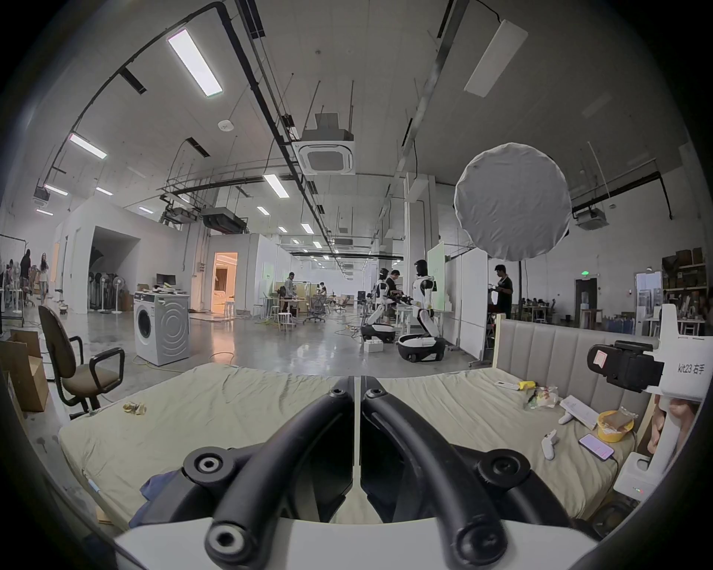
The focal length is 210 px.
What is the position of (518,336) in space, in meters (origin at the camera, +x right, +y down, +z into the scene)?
(0.983, 0.311, 1.025)

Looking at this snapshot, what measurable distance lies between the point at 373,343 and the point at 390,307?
1049mm

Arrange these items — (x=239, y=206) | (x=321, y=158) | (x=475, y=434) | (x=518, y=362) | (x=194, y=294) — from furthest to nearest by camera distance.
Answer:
(x=239, y=206), (x=194, y=294), (x=321, y=158), (x=518, y=362), (x=475, y=434)

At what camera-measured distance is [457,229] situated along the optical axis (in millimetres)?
6555

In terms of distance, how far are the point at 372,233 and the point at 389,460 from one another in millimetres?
8175

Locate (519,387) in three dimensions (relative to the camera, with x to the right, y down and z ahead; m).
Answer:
(0.863, 0.544, 0.822)

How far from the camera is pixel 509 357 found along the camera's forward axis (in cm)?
107.5

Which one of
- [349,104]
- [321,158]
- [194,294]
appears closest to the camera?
[321,158]

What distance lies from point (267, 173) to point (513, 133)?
237.67 inches

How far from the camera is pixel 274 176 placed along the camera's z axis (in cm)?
389.7

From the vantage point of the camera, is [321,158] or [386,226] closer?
[321,158]

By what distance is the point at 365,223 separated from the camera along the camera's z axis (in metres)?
8.02

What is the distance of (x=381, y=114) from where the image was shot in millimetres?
3936

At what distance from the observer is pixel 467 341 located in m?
3.18

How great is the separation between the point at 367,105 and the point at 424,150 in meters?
2.13

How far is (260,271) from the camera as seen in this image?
6.86 metres

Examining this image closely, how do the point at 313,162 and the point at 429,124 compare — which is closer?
the point at 313,162

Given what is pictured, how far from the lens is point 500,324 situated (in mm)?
1225

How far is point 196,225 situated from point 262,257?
288.5 cm

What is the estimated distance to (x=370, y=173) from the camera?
6.52 metres

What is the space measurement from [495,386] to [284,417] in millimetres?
1068

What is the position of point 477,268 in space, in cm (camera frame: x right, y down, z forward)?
(186.7, -27.2, 295.3)

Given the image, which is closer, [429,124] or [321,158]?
[321,158]
